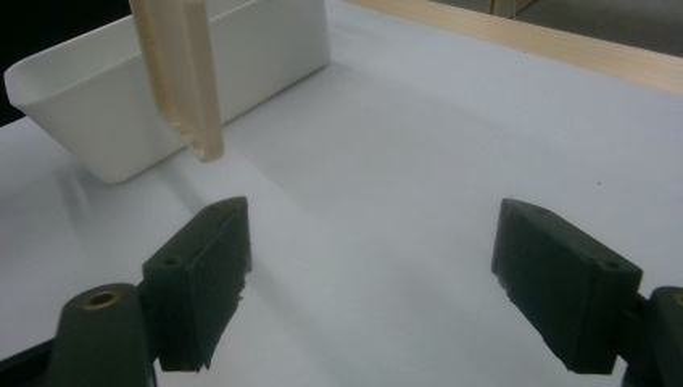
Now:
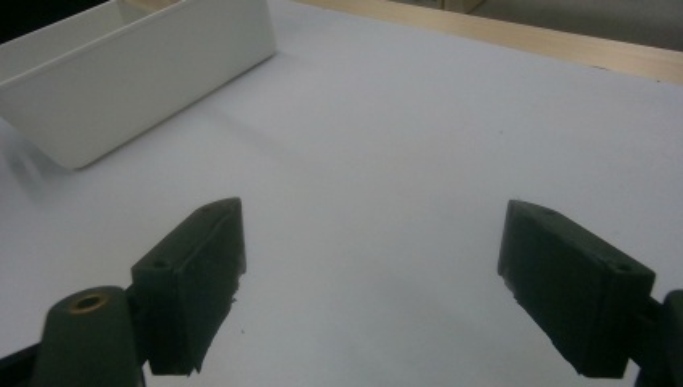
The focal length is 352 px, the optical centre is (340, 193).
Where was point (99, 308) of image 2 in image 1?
on the gripper
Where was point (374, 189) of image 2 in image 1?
[446, 241]
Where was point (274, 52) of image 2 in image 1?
[327, 62]
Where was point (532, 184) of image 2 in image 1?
[644, 256]
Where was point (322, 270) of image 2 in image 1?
[387, 341]
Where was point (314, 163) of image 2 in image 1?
[375, 201]
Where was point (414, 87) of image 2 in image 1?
[489, 116]
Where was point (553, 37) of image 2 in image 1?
[652, 60]
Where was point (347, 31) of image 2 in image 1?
[407, 41]
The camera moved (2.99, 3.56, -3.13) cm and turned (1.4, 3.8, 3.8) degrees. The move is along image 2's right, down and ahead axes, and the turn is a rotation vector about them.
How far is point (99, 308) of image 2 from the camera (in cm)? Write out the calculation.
Match in image 1: it moves with the camera, so can't triangulate
Depth by eye ≈ 6.0 cm
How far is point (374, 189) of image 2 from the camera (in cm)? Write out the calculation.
Match in image 1: (446, 241)
Lens distortion: small
Without the rotation = (446, 241) rotated by (-1.4, -3.8, -3.8) degrees = (424, 243)
Disparity in y = 243 - 189 = 54 px
Pixels from centre = 243 - 193 = 50 px
Depth = (focal length × move down - pixels from centre × move ahead) / disparity = (352 × 3.56 - 50 × (-3.13)) / 54 = (1253.12 - (-156.5)) / 54 = 1409.62 / 54 = 26.1 cm
